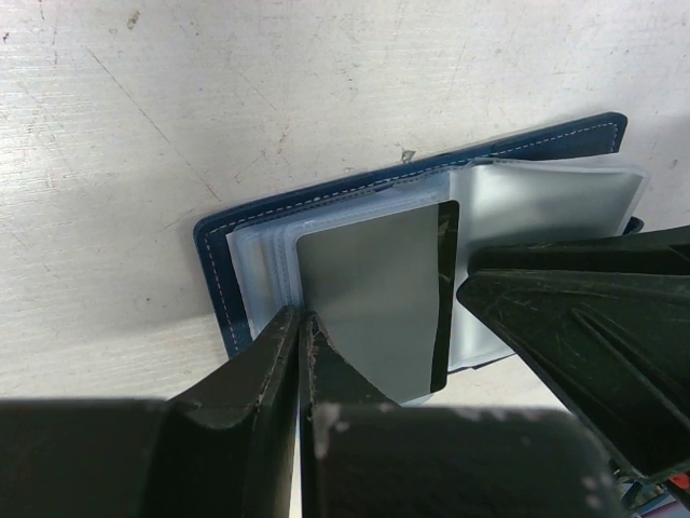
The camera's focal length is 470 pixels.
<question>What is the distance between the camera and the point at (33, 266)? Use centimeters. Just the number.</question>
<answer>12.2</answer>
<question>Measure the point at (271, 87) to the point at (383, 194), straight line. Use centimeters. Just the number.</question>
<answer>4.9</answer>
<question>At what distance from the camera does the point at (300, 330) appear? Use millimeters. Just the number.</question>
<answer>130</answer>
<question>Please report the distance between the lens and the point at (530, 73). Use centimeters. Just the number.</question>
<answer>15.3</answer>
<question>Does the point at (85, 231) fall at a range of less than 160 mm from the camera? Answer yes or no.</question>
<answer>yes</answer>
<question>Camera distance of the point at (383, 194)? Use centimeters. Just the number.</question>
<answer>15.1</answer>
